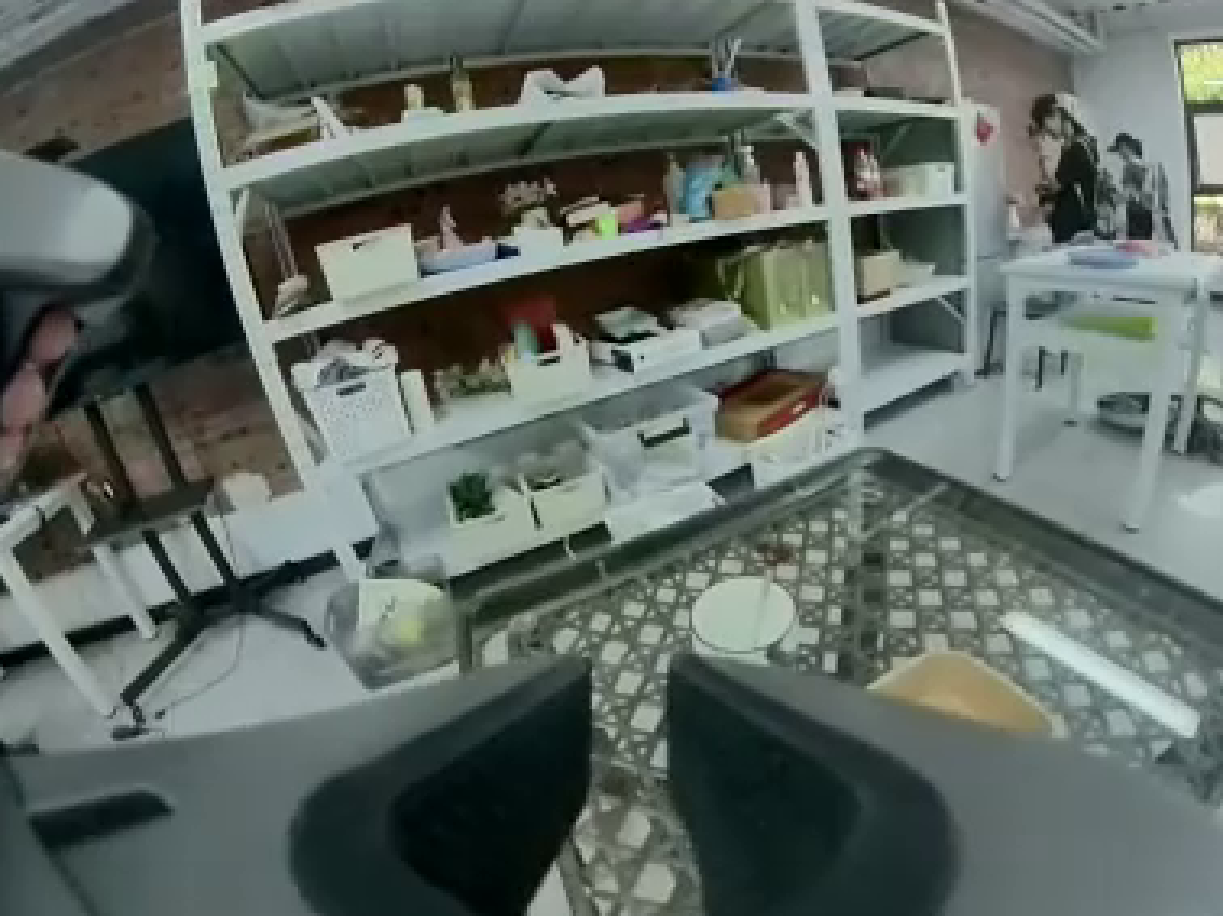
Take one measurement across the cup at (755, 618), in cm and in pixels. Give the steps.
True size ≈ 7.5 cm
Edge pixels: (690, 618), (797, 618)
Size in pixels = 797 - 690 = 107 px
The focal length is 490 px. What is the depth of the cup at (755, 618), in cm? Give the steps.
Distance = focal length * true size / size in pixels = 490 * 7.5 / 107 = 34.3 cm
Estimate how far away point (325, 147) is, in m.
1.058
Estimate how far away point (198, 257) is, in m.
1.136
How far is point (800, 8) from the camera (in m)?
1.469
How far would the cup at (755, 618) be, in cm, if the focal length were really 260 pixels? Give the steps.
Distance = focal length * true size / size in pixels = 260 * 7.5 / 107 = 18.2 cm
